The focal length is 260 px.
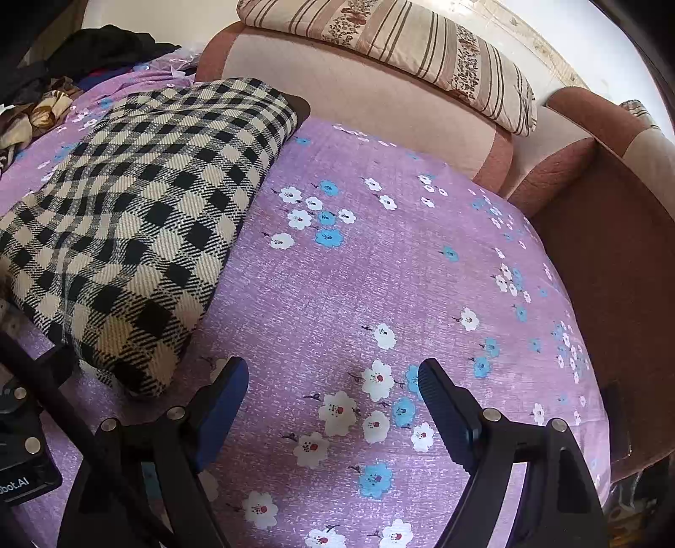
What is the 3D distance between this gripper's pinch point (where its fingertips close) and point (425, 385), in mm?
48

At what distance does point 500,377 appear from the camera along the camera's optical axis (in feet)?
0.643

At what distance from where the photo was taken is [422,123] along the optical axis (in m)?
0.453

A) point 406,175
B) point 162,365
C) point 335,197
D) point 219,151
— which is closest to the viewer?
point 162,365

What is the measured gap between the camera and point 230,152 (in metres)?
0.158

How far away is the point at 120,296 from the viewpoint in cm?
8.4

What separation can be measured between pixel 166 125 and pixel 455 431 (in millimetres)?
265

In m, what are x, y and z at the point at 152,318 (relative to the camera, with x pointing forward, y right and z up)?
(0.089, -0.075, -0.011)

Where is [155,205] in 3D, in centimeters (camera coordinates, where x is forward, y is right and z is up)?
(11.3, -9.7, 4.7)

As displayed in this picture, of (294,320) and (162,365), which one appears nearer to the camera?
(162,365)

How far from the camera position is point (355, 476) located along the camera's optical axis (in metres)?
0.119

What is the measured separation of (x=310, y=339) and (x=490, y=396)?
6.38 inches

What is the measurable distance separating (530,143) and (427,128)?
0.320m

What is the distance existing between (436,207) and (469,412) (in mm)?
323

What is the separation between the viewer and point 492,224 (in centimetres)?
38.1

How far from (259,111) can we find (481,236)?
0.337 meters

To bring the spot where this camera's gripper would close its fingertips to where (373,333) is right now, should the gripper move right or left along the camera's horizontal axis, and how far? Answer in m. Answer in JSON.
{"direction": "right", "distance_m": 0.028}

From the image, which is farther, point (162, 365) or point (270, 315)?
point (270, 315)

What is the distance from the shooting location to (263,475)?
4.15 inches

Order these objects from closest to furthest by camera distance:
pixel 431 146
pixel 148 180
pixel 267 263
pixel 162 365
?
pixel 162 365 → pixel 148 180 → pixel 267 263 → pixel 431 146

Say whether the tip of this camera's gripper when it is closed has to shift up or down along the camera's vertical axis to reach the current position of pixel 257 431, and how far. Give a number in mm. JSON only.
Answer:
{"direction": "down", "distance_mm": 39}

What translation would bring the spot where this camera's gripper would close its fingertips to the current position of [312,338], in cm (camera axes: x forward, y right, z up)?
(3.9, -1.4, 0.5)

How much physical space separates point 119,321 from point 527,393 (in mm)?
318

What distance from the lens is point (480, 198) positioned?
44.4 cm

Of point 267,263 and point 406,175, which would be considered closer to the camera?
point 267,263

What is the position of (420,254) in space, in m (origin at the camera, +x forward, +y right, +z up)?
(0.261, 0.092, 0.039)

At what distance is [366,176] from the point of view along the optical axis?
322mm
